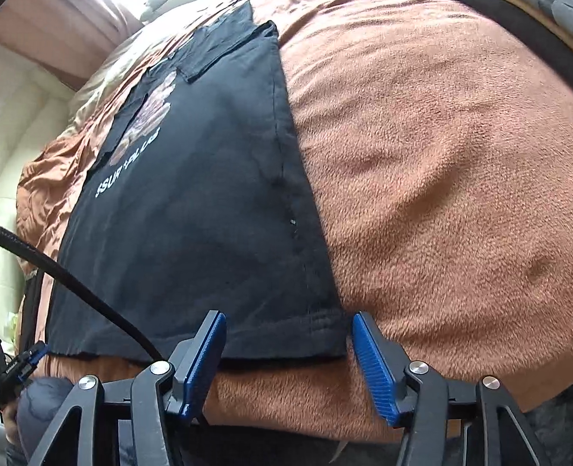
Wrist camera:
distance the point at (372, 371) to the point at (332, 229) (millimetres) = 106
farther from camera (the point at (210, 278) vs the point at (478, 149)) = point at (210, 278)
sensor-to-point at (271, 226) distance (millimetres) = 204
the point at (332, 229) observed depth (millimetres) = 181
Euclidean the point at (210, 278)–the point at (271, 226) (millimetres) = 62
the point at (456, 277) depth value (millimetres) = 131
